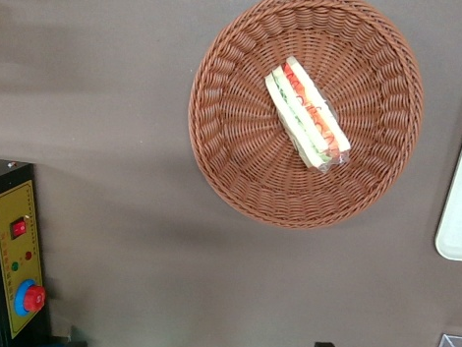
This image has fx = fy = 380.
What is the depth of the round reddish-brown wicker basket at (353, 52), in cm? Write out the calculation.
Actual span ≈ 28.9 cm
Edge pixels: (190, 109), (422, 109)
Apparent span = 422 − 190 = 232 px
Distance from the camera = focal length × actual span / apparent span = 380 × 28.9 / 232 = 47.3 cm
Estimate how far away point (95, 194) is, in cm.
60.3
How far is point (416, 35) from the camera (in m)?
0.486
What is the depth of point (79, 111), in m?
0.556
